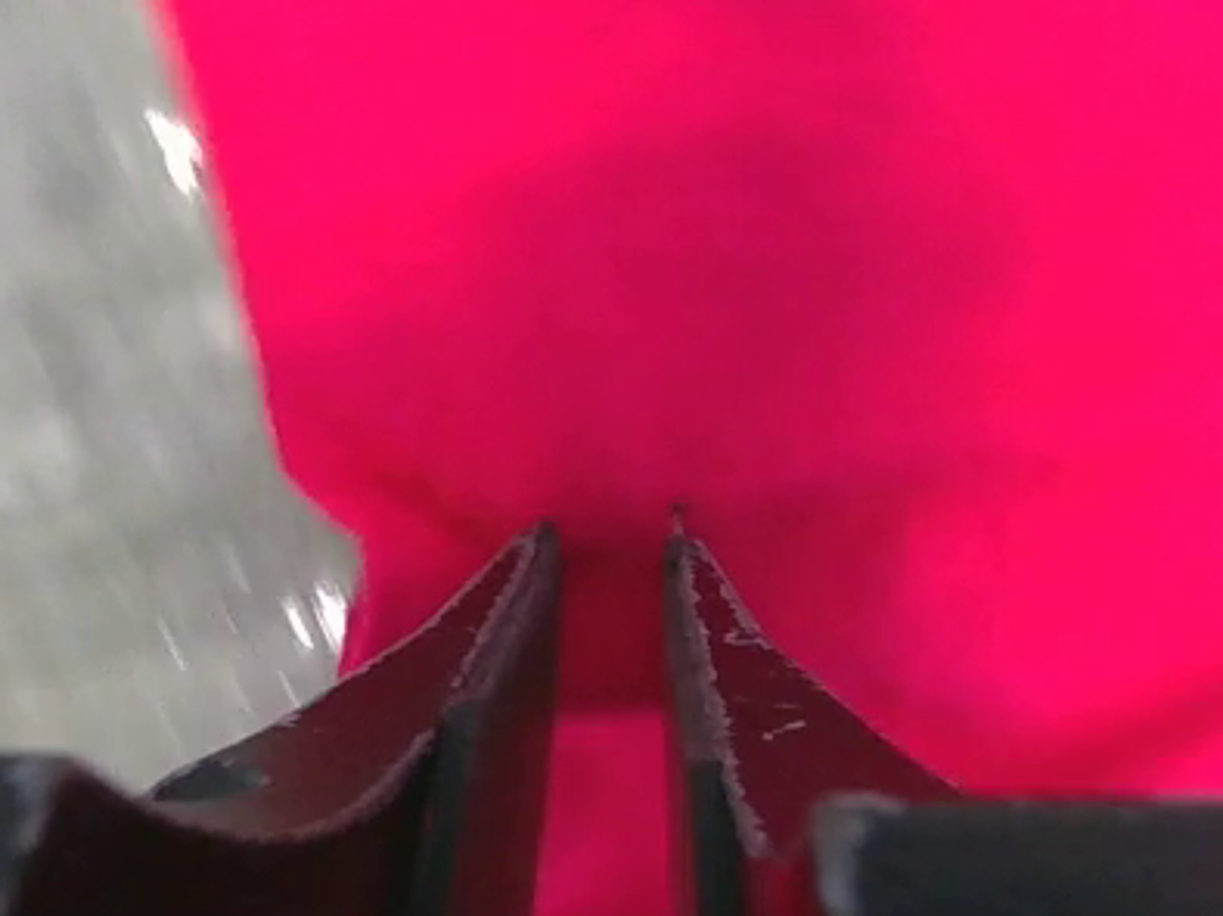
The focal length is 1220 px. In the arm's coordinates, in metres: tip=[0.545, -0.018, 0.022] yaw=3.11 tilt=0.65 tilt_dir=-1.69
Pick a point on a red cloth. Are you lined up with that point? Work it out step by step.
Red cloth: at (1022, 138)
Where the gripper would land if it went straight down: (608, 556)
Error right in the image: about 0.047 m
Error up in the image: about 0.052 m
Image right, in the arm's axes = (cos(yaw), sin(yaw)) = (cos(3.11), sin(3.11)) = (-1.000, 0.032)
Image up, in the arm's axes = (-sin(yaw), cos(yaw)) = (-0.032, -1.000)
Move = error right * image right + error up * image up = 0.047 * (-1.000, 0.032) + 0.052 * (-0.032, -1.000) = (-0.049, -0.050) m
Target = tip + move = (0.545, -0.018) + (-0.049, -0.050) = (0.496, -0.068) m
Distance to move = sqrt((-0.049)^2 + (-0.050)^2) = 0.070 m
Lined up (within 0.02 m)? 0.070 >= 0.02, so no
